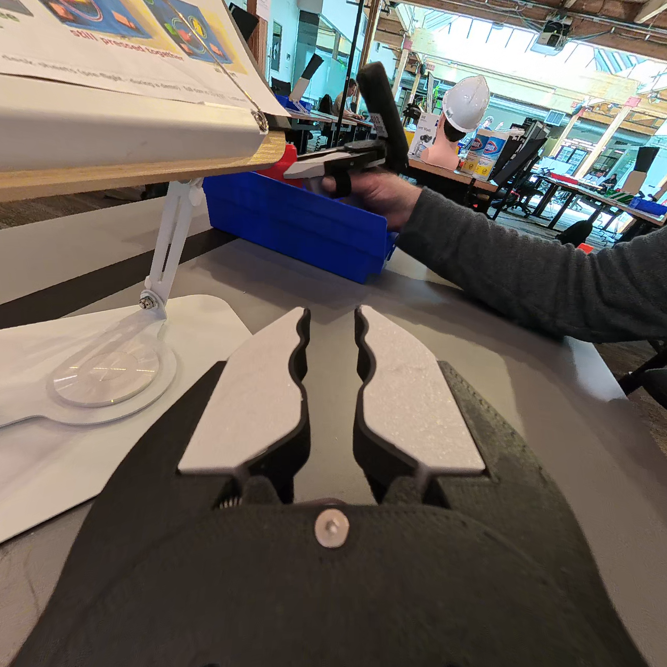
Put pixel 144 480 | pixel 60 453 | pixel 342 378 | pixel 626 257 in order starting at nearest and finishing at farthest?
1. pixel 144 480
2. pixel 60 453
3. pixel 342 378
4. pixel 626 257

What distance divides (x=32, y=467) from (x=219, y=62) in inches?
10.44

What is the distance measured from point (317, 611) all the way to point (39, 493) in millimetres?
196

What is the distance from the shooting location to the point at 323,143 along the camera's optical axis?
4816mm

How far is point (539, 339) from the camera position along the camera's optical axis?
0.41 m

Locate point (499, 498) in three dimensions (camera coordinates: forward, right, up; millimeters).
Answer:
(57, 34, -34)

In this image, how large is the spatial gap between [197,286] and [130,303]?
6.8 cm

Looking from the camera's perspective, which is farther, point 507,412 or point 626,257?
point 626,257

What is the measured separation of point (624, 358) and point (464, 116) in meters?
1.99

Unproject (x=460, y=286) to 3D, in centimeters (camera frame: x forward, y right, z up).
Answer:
(44.1, 20.1, 7.4)

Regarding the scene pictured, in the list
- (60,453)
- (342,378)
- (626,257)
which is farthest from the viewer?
(626,257)

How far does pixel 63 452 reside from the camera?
6.58 inches

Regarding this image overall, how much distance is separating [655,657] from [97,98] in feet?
1.23

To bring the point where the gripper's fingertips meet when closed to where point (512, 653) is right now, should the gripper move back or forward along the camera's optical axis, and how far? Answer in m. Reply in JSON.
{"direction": "back", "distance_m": 0.106}

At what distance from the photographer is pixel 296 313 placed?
0.390 feet

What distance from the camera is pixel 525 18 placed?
192.94 inches

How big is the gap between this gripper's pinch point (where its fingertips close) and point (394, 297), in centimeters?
28.3

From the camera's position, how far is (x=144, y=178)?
0.13m

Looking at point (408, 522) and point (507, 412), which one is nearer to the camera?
point (408, 522)

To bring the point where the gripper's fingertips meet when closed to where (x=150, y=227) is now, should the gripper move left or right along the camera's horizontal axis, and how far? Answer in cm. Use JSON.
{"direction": "left", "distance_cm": 26.4}

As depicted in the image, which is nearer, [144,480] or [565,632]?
[565,632]

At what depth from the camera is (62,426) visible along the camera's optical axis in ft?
0.58

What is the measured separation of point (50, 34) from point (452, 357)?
1.171ft

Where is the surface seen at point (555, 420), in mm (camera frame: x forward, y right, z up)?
(285, 226, -89)

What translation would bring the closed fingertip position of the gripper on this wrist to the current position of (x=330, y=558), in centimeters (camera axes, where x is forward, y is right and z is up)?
(-9.7, 0.0, -4.7)

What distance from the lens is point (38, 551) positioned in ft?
0.45

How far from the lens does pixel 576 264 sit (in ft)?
1.22
